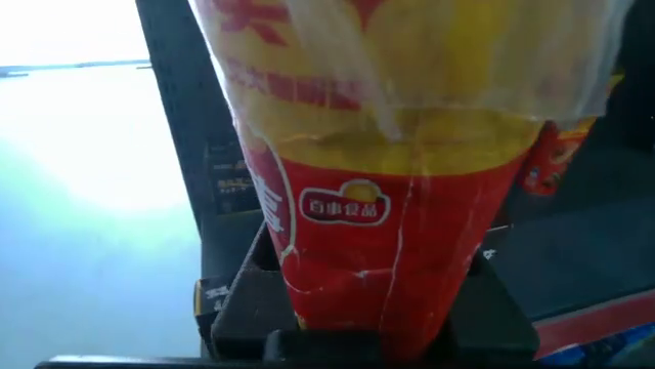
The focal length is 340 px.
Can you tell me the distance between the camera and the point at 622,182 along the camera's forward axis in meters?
0.640

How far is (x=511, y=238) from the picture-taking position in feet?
1.625

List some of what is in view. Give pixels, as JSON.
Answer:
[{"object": "red-and-yellow chip can", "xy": [389, 236]}, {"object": "grey shelf", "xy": [614, 236]}]

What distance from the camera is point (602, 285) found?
17.16 inches

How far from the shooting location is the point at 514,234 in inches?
19.87

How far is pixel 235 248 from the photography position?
0.437 metres

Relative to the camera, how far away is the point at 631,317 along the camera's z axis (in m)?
0.455
